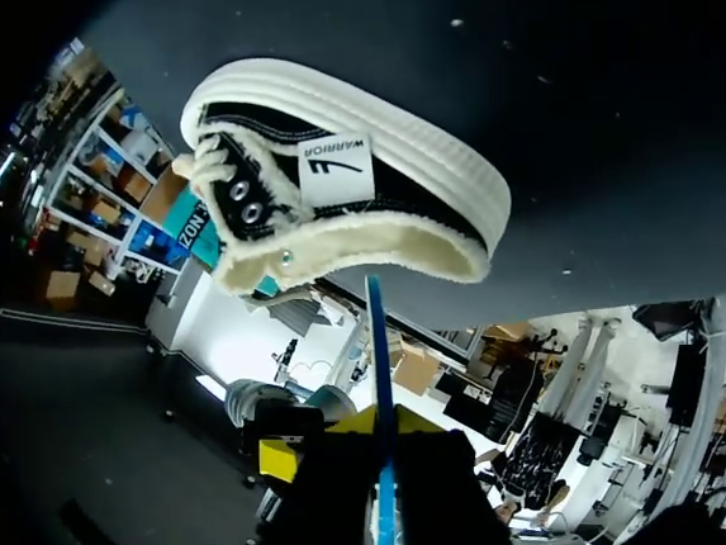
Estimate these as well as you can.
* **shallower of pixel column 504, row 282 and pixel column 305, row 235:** pixel column 305, row 235
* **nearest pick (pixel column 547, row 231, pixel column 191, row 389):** pixel column 547, row 231
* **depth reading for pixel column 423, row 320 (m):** 0.625
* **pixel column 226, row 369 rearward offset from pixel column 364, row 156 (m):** 3.183
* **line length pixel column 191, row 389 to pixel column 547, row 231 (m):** 4.265
